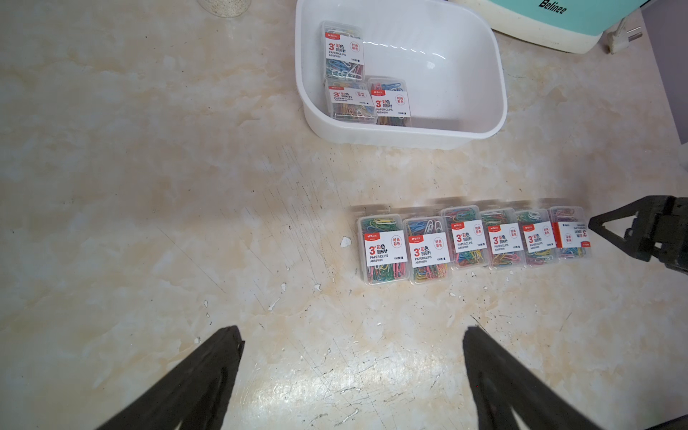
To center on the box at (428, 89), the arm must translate right.
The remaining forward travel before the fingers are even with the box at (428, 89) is 304mm.
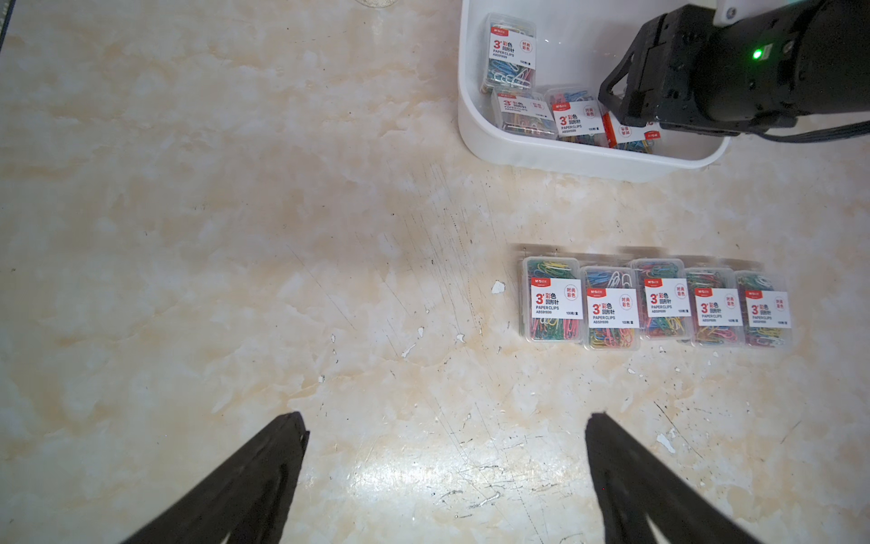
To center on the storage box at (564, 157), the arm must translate right.
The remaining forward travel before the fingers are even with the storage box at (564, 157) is 210mm.
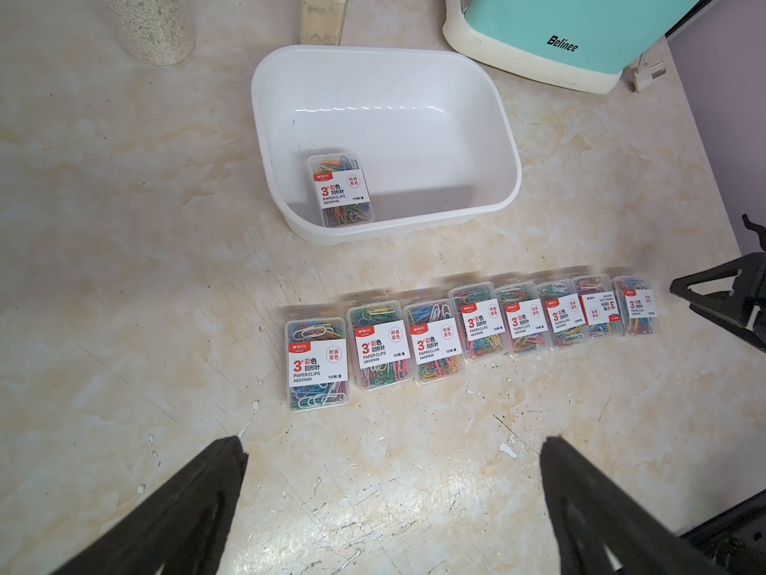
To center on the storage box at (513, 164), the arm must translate right.
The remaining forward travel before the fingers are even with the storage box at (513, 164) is 270mm.
